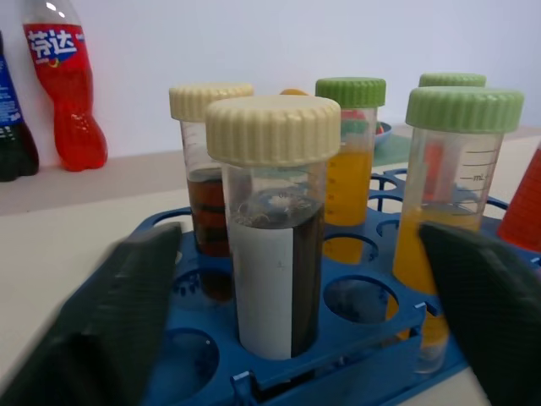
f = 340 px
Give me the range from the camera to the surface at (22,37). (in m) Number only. 0.416
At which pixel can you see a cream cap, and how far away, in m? (274,134), 0.080 m
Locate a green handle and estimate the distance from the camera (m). Not in frame
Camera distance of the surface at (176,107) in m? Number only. 0.138
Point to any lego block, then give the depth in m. Not in the image
